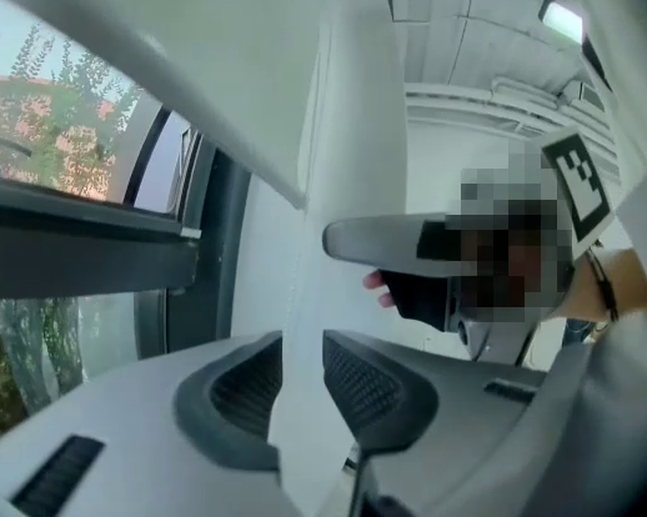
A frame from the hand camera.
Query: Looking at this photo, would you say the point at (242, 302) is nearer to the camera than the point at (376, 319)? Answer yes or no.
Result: No
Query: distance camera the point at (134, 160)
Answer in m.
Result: 0.237 meters
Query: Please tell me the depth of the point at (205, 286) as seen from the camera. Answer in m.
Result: 0.249 meters
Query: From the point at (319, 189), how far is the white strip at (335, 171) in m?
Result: 0.032 meters
